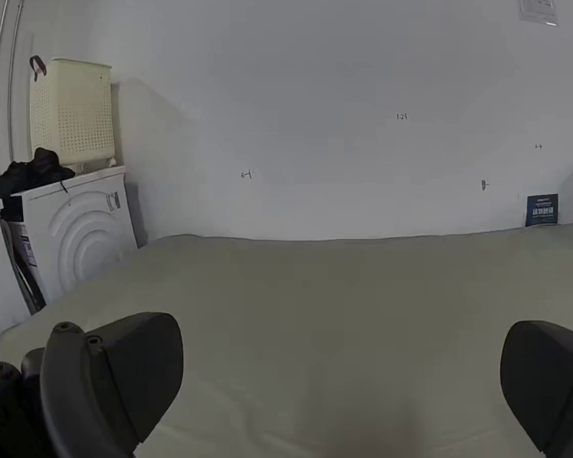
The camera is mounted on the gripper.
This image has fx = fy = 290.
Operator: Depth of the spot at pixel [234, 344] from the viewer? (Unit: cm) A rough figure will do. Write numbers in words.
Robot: fifty-nine centimetres
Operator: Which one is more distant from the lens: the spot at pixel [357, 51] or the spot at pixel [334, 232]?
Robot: the spot at pixel [334, 232]
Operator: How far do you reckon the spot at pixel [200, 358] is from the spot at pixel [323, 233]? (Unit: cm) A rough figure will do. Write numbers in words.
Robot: seventy-seven centimetres
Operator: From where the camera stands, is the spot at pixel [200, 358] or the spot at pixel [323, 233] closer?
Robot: the spot at pixel [200, 358]
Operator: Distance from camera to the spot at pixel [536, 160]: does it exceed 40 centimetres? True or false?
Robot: true
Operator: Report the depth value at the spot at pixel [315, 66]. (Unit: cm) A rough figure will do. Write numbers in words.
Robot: ninety-eight centimetres
